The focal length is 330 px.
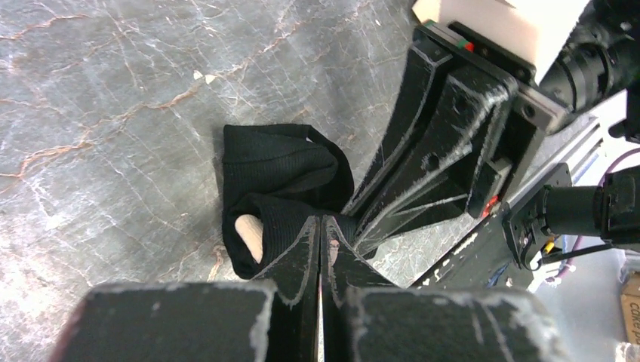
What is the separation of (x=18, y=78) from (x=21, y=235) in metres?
0.072

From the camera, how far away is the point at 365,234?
188mm

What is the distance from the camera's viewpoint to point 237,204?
19.1 centimetres

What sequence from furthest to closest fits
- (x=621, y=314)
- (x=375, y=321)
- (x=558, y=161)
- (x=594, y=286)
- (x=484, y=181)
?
(x=621, y=314), (x=594, y=286), (x=558, y=161), (x=484, y=181), (x=375, y=321)

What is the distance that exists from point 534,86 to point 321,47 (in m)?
0.157

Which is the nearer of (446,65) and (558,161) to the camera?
(446,65)

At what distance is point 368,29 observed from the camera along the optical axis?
27.6 cm

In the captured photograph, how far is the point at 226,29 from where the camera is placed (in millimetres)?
205

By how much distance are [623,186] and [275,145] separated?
0.380 metres

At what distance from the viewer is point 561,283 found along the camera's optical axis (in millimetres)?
465

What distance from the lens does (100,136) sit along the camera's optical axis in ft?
0.539

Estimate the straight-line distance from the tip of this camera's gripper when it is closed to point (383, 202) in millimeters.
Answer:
46

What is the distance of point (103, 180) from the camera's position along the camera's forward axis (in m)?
0.164

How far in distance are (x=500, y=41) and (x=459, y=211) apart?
102 millimetres

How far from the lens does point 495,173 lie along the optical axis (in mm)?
163

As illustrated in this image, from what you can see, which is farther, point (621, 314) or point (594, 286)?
point (621, 314)

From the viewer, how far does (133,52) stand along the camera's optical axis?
0.174m

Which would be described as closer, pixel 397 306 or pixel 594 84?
pixel 397 306

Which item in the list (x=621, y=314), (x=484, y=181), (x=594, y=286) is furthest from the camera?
(x=621, y=314)

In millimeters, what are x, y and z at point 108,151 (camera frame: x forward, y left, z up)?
(166, 111, 15)

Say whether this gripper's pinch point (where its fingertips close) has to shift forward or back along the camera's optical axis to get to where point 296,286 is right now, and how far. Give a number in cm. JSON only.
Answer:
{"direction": "back", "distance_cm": 7.6}

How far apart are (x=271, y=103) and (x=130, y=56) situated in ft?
0.275

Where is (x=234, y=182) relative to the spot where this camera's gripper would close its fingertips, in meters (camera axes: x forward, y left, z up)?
(0.044, 0.052, 0.018)

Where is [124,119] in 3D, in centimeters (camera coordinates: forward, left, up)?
(17.0, 10.6, 3.3)

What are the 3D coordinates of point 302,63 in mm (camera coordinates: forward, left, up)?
(236, 17, 86)

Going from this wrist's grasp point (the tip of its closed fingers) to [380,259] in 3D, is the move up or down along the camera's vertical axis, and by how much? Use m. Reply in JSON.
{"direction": "down", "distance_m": 0.046}

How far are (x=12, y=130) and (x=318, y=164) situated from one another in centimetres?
15.1
